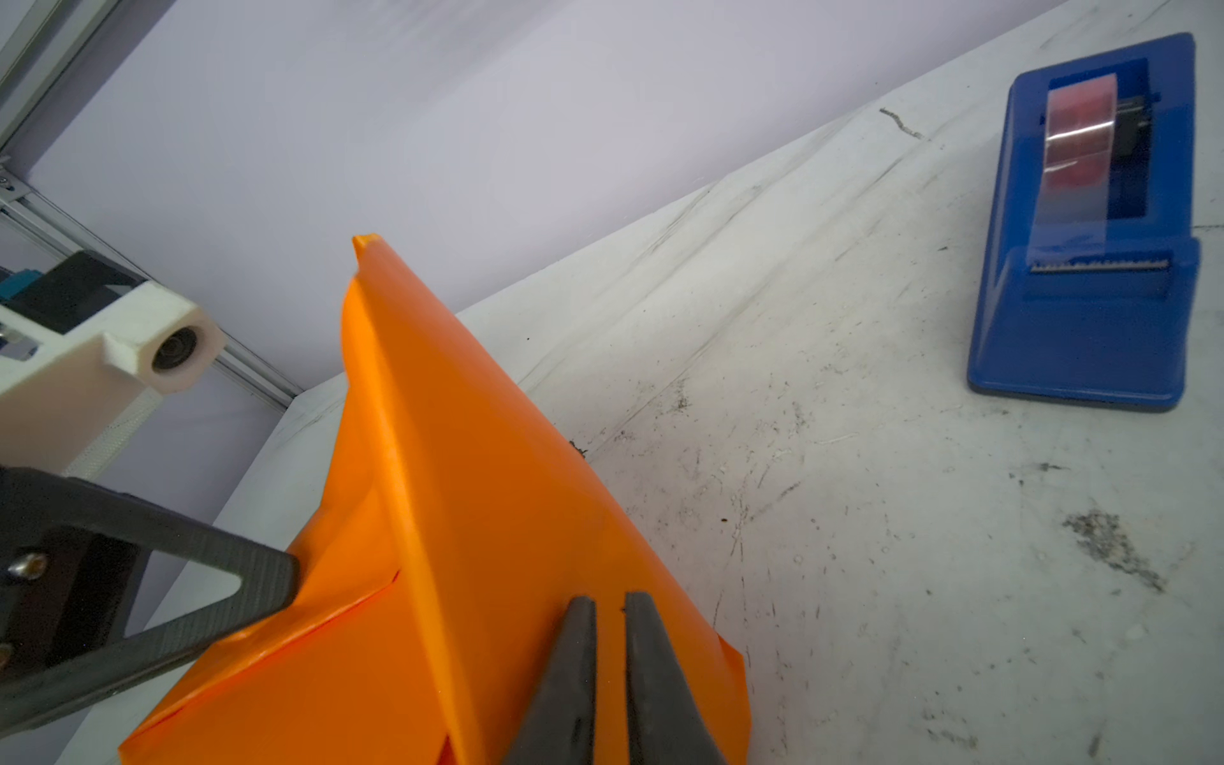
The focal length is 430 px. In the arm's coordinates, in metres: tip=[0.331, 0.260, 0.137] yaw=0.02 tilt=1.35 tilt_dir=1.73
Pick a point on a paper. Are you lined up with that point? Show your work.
Paper: at (495, 530)
Where the gripper would land if it went straight down: (600, 616)
Error right in the picture ≈ -0.005 m
Error up in the picture ≈ 0.006 m
Picture right, in the arm's axes = (cos(yaw), sin(yaw)) = (cos(0.02), sin(0.02)) = (1.000, 0.020)
Picture up, in the arm's axes = (-sin(yaw), cos(yaw)) = (-0.020, 1.000)
Move = error right × picture right + error up × picture up = -0.005 × (1.000, 0.020) + 0.006 × (-0.020, 1.000) = (-0.005, 0.006) m
Target = tip + move = (0.331, 0.260) + (-0.005, 0.006) = (0.326, 0.266) m
Length of the move = √((-0.005)² + 0.006²) = 0.008 m
Lined up (within 0.02 m)? 0.008 < 0.02, so yes
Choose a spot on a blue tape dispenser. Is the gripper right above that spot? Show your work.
Blue tape dispenser: at (1085, 266)
Where the gripper would land if it went straight down: (600, 616)
Error right in the picture ≈ 0.156 m
Error up in the picture ≈ 0.094 m
Picture right, in the arm's axes = (cos(yaw), sin(yaw)) = (cos(0.02), sin(0.02)) = (1.000, 0.020)
Picture up, in the arm's axes = (-sin(yaw), cos(yaw)) = (-0.020, 1.000)
Move = error right × picture right + error up × picture up = 0.156 × (1.000, 0.020) + 0.094 × (-0.020, 1.000) = (0.154, 0.097) m
Target = tip + move = (0.331, 0.260) + (0.154, 0.097) = (0.485, 0.357) m
Length of the move = √(0.154² + 0.097²) = 0.182 m
Lined up (within 0.02 m)? 0.182 ≥ 0.02, so no
